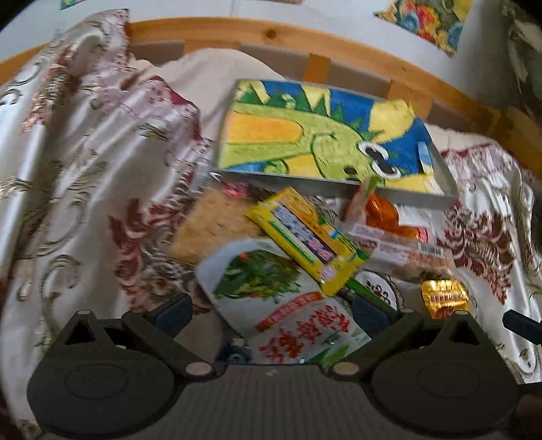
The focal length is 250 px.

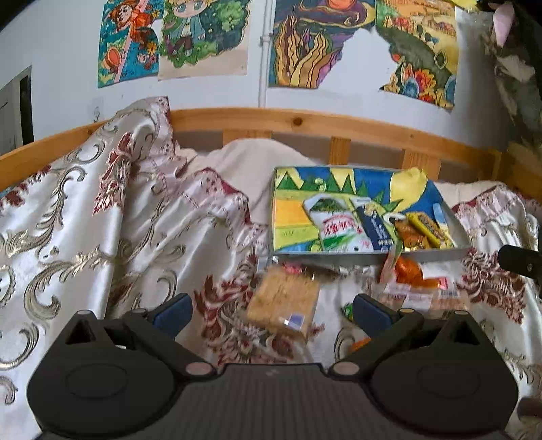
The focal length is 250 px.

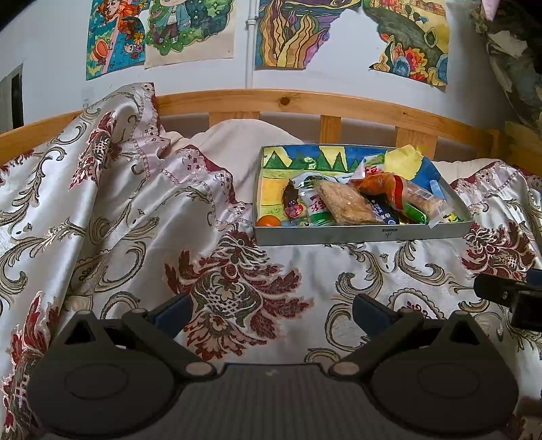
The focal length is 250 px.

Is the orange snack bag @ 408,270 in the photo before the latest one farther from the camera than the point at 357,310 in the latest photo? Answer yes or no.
Yes
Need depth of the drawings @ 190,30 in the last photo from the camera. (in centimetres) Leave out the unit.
46.6
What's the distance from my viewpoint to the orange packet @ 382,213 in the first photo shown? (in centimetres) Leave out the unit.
26.6
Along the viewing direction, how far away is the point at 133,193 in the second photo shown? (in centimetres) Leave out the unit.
37.4
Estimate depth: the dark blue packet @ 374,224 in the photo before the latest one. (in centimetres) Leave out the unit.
41.4
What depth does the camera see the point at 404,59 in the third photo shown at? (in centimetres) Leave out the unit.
46.7
